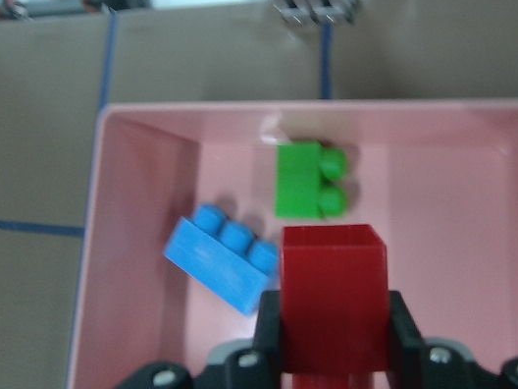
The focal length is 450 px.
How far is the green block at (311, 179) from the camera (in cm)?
37.8
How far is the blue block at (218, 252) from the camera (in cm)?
40.5
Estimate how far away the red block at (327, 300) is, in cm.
13.5
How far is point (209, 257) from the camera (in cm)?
39.4
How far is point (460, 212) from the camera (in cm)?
37.1
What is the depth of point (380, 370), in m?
0.134
